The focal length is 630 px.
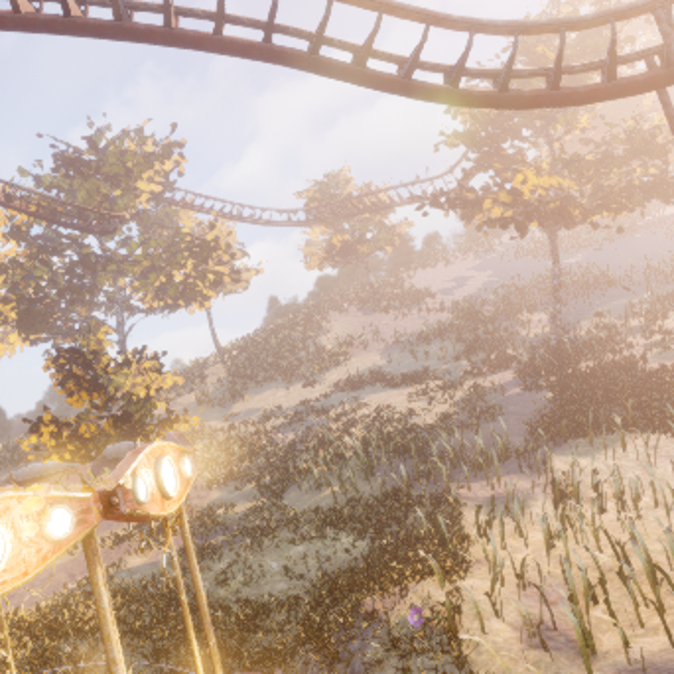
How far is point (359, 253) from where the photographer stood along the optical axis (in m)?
53.8

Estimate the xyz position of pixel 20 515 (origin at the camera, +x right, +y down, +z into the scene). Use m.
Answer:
(-2.19, 1.23, 4.13)

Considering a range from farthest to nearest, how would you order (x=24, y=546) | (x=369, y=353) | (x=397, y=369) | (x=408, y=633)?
(x=369, y=353) → (x=397, y=369) → (x=408, y=633) → (x=24, y=546)

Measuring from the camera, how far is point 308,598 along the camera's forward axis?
14.5 m

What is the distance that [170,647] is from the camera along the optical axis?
13.4m

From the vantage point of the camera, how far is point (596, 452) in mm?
20469

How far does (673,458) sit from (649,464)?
215 cm

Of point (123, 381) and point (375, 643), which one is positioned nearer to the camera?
point (375, 643)

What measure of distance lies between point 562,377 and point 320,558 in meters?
15.3

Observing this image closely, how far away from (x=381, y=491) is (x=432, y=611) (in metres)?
8.10

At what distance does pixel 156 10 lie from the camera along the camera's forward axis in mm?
11874

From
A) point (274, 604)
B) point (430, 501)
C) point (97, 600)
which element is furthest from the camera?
point (430, 501)

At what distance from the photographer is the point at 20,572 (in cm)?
405

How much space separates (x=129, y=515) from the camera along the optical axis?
5009 mm

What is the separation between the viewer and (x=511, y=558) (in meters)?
13.4

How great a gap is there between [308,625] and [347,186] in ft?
154

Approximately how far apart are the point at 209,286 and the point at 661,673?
3505 cm

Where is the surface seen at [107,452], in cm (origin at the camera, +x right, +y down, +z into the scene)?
(-358, 178, 942)

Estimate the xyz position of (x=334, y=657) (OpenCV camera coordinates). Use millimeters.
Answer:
(-164, 6128, 12581)

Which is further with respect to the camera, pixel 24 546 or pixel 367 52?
pixel 367 52

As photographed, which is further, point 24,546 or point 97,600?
point 97,600

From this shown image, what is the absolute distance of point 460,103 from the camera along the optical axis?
12.0m

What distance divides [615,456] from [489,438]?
173 inches
